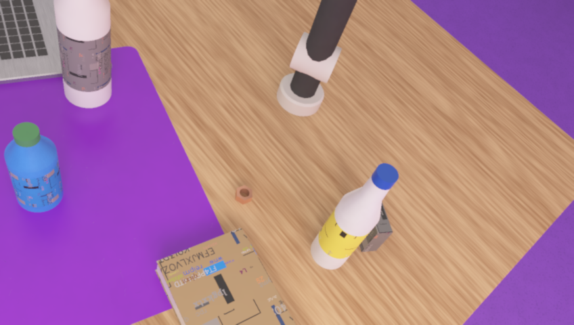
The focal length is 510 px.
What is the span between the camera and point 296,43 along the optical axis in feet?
3.60

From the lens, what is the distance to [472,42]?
96.14 inches

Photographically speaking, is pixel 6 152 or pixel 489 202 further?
pixel 489 202

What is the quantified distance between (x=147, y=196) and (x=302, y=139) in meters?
0.30

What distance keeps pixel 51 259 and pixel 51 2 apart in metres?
0.53

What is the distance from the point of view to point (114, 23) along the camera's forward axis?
38.87 inches

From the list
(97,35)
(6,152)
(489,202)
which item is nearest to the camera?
(6,152)

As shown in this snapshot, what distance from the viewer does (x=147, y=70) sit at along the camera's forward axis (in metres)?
0.94

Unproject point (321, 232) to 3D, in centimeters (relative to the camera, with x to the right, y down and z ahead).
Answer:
(5.3, 10.6, 76.7)

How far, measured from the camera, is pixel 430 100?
110.5 centimetres

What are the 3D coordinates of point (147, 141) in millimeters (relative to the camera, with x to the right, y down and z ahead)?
(-234, -35, 847)

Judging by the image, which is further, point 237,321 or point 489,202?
point 489,202

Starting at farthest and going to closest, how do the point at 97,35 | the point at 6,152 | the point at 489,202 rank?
the point at 489,202, the point at 97,35, the point at 6,152

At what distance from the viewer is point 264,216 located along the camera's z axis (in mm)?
825

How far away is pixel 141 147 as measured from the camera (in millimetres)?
837

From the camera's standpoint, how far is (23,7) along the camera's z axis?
931 millimetres

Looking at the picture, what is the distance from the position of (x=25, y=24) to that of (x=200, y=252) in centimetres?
54.5

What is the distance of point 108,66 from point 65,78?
71 millimetres

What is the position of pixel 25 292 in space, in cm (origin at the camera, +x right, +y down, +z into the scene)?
(-34.2, 17.1, 66.1)

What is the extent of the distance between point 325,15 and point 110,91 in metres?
0.39

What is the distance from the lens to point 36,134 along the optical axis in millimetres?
631

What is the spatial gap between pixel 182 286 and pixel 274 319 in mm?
135
